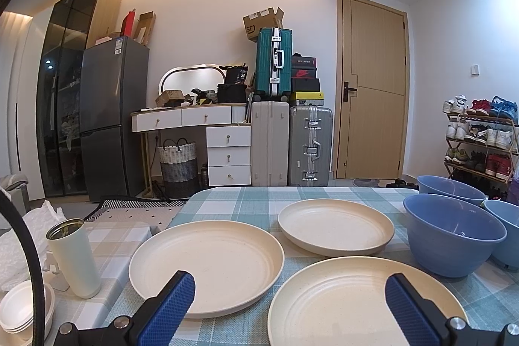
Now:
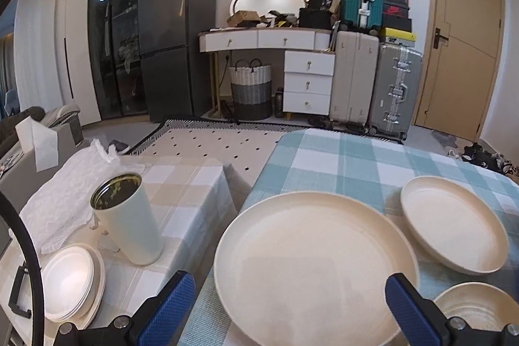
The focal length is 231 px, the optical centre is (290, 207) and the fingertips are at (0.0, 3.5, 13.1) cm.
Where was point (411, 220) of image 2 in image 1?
[288, 231]
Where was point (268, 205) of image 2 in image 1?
[169, 233]
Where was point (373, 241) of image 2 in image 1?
[254, 248]
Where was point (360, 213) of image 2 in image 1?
[242, 231]
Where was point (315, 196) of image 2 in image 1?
[206, 224]
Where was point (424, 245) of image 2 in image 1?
[303, 246]
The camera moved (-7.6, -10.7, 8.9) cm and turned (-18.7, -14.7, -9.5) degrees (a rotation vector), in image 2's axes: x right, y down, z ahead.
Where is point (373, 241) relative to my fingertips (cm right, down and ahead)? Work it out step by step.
Same point in image 1: (254, 248)
Lens distortion: small
Corrected for the turn = (254, 248) rotated by (18.7, 14.7, 9.5) degrees = (314, 170)
Parallax in y = 170 - 241 = -71 px
Pixels from centre = 170 - 207 = -37 px
Depth = (focal length · move down - pixels from centre · move ahead) / parallax = (231 · (-10.7) - (-37) · 8.9) / (-71) = (-2471.7 - (-329.3)) / (-71) = -2142.4 / (-71) = 30.2 cm
Right of the camera ≈ 11.5 cm
Down from the camera ≈ 4.7 cm
Offset = (right, down, depth) - fingertips = (11.5, 4.7, 30.2) - (0.0, 3.5, 13.1) = (11.5, 1.2, 17.1) cm
Between the fingers? no
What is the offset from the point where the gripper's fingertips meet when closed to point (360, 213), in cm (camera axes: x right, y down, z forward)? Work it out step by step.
Same point in image 1: (242, 231)
Lens distortion: small
Corrected for the turn = (242, 231) rotated by (18.7, 14.7, 9.5) degrees = (305, 151)
Parallax in y = 151 - 213 = -62 px
Pixels from centre = 151 - 207 = -56 px
Depth = (focal length · move down - pixels from centre · move ahead) / parallax = (231 · (-10.7) - (-56) · 8.9) / (-62) = (-2471.7 - (-498.4)) / (-62) = -1973.3 / (-62) = 31.8 cm
Right of the camera ≈ 9.9 cm
Down from the camera ≈ 0.9 cm
Offset = (right, down, depth) - fingertips = (9.9, 0.9, 31.8) - (0.0, 3.5, 13.1) = (9.9, -2.6, 18.7) cm
Between the fingers? no
